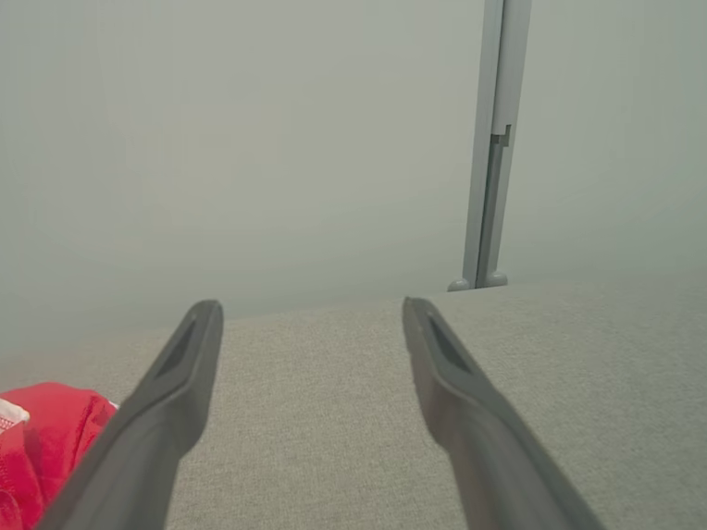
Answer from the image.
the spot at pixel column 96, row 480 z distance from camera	5.8 cm
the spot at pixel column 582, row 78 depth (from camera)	74.6 cm
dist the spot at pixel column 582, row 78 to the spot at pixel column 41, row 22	78.3 cm
